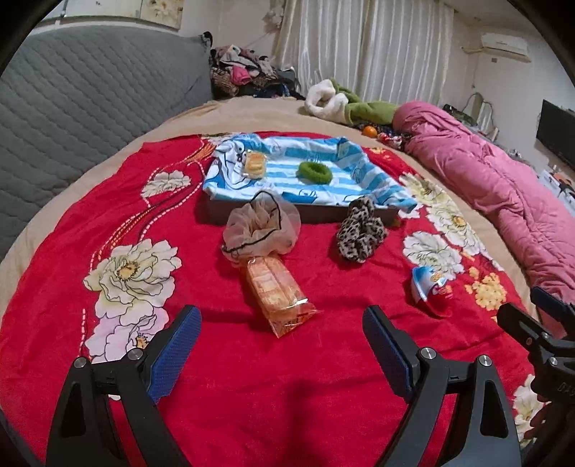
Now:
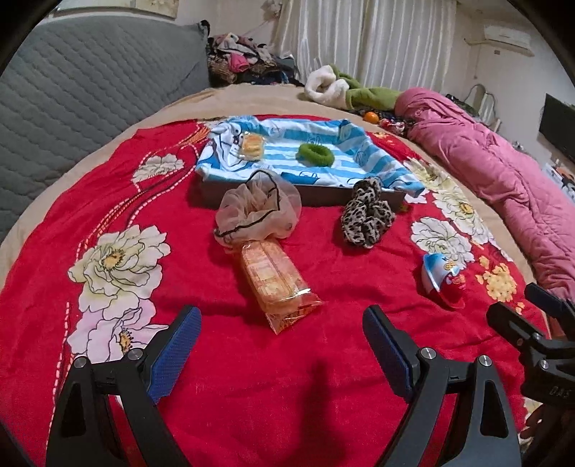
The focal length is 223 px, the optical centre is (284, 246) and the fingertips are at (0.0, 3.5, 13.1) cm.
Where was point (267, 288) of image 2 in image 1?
[270, 298]
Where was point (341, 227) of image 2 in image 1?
[337, 243]
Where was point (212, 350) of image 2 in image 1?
[221, 352]
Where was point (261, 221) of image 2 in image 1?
[265, 239]
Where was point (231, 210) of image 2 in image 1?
[237, 228]
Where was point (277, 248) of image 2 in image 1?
[279, 263]
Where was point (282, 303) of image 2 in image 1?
[283, 311]
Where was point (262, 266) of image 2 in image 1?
[265, 279]
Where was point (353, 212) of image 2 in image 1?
[348, 230]
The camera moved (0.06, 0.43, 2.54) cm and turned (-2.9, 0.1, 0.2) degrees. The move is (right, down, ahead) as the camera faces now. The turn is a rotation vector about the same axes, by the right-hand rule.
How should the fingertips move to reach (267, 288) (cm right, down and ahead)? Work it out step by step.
Same point in image 1: (270, 298)
Lens distortion: small
Corrected for the turn = (270, 298) rotated by (2.9, -0.1, -0.2) degrees = (270, 286)
Shift in x = 270 - 267 = 3 px, too small to triangulate
Depth by eye ≈ 16.2 cm
Right of the camera = (x - centre x) * depth / focal length = (267 - 284) * 16.2 / 223 = -1.2 cm
Down from the camera = (y - centre y) * depth / focal length = (288 - 246) * 16.2 / 223 = 3.1 cm
From the fingertips = (right, down, depth) - fingertips = (-1.2, 3.1, 16.2) - (0.0, 3.5, 13.1) = (-1.2, -0.4, 3.1) cm
Is that point where the fingertips would close? no
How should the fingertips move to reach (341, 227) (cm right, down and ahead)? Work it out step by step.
Same point in image 1: (337, 243)
Lens distortion: small
Corrected for the turn = (337, 243) rotated by (2.9, -0.1, -0.2) degrees = (337, 232)
Shift in y = 232 - 227 = 5 px, too small to triangulate
Depth by eye ≈ 24.0 cm
Right of the camera ≈ 6.4 cm
Down from the camera ≈ -2.1 cm
From the fingertips = (right, down, depth) - fingertips = (6.4, -2.1, 24.0) - (0.0, 3.5, 13.1) = (6.4, -5.6, 10.9) cm
Is that point where the fingertips would close? no
